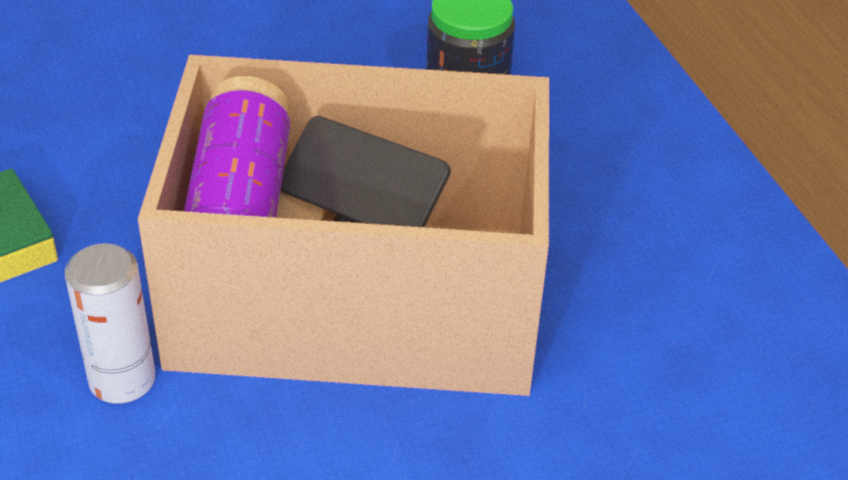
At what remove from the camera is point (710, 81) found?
294.3 centimetres

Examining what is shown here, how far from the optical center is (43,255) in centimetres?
120.6

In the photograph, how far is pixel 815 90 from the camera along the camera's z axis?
2931 millimetres

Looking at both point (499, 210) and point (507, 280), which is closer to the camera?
point (507, 280)

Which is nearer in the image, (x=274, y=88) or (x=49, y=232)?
(x=274, y=88)

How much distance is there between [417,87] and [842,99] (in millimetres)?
1973

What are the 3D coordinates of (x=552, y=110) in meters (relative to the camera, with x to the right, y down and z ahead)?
(0.129, -0.130, 1.391)

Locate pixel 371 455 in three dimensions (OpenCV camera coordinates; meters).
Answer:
(-0.041, 0.167, 1.079)

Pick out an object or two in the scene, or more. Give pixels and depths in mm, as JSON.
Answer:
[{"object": "can", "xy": [111, 322], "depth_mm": 1039}]

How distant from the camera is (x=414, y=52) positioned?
1.45 meters

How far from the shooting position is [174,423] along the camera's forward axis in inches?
43.16

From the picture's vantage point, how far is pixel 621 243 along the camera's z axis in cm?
125.7

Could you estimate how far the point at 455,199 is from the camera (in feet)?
4.06

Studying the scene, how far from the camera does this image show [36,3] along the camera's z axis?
1497mm

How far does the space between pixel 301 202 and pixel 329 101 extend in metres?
0.10

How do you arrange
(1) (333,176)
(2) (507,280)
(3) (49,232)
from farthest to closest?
1. (3) (49,232)
2. (1) (333,176)
3. (2) (507,280)

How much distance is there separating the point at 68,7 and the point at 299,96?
1.463 ft

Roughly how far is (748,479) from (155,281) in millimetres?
481
